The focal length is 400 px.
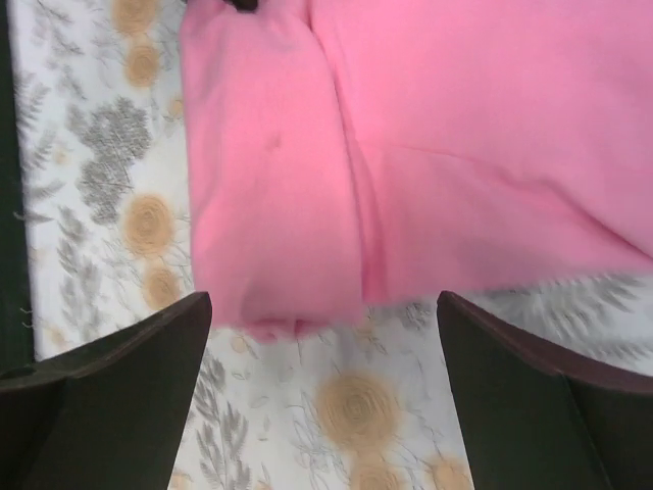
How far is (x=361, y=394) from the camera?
0.212 meters

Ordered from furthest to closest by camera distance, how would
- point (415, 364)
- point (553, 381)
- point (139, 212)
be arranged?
point (139, 212)
point (415, 364)
point (553, 381)

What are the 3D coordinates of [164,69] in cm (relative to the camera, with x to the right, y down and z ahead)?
(-10.4, -11.5, 25.4)

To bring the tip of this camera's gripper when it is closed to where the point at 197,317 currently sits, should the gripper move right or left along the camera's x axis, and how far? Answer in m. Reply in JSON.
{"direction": "left", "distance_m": 0.042}

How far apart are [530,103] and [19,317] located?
0.365 m

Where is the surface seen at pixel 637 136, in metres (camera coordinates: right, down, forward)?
(0.135, -0.049, 0.172)

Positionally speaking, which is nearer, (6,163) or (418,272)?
(418,272)

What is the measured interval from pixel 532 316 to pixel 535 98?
0.102 m

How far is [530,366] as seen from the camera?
8.1cm

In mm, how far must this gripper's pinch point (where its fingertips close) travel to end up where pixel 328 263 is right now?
34

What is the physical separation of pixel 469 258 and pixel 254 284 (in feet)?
0.335

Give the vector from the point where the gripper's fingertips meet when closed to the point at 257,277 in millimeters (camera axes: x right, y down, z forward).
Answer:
(-30, -7, 34)

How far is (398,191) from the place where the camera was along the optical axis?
0.640ft

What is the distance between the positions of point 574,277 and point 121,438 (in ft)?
0.606

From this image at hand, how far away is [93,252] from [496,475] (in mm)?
273

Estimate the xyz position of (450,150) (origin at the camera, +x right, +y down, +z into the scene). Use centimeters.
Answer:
(5.9, -4.7, 19.2)

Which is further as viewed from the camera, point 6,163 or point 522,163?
point 6,163

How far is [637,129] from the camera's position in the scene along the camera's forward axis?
172mm

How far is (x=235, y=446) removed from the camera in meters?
0.237

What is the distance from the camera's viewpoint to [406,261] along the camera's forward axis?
194mm

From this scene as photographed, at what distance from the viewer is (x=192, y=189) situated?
0.197m

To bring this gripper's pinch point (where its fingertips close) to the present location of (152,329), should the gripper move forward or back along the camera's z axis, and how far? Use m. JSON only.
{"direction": "back", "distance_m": 0.045}

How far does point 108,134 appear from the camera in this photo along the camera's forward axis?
10.59 inches

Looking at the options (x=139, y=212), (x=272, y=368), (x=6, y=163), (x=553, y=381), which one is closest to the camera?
(x=553, y=381)

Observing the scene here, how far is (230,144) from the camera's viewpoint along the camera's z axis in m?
0.186

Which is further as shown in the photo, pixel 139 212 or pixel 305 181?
pixel 139 212

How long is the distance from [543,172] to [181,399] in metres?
0.176
